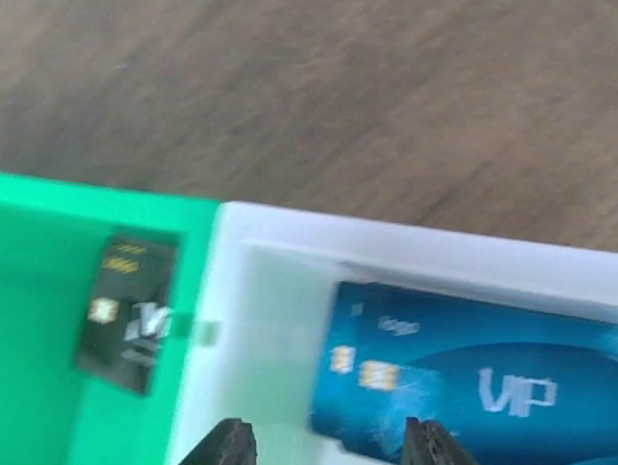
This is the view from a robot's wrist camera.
Tell me the distance from the viewpoint to point [280, 300].
about 16.4cm
I'm trying to tell which is farther from the camera, point [242, 277] or point [123, 299].
point [123, 299]
Could you tell me how far apart point [605, 404] and point [295, 9] really are?
about 19.9cm
How far is point [295, 9] from where the picture was taken?
about 25.4cm
camera to point [394, 89] distance pls
about 22.5cm
